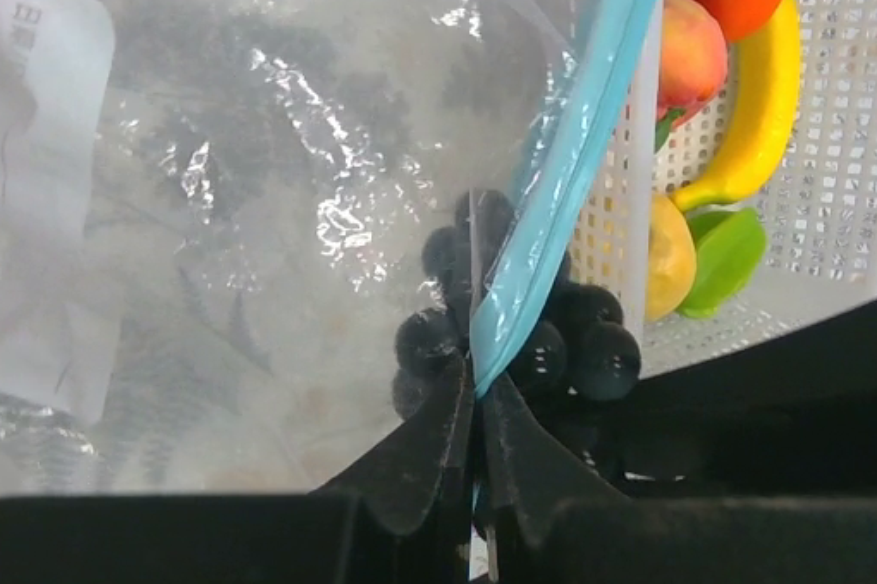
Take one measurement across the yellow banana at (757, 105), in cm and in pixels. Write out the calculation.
Real span ≈ 12.3 cm
Opposite edges: (714, 204), (797, 15)
Span in the image = √((797 − 714)² + (204 − 15)²) = 206 px
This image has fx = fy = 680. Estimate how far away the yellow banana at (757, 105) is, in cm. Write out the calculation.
Depth = focal length × real span ÷ span in the image = 680 × 12.3 ÷ 206 = 40.6 cm
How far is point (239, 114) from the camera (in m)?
0.273
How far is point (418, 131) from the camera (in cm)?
32.7
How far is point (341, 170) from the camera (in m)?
0.307
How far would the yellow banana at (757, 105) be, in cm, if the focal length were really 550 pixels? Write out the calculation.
Depth = focal length × real span ÷ span in the image = 550 × 12.3 ÷ 206 = 32.8 cm
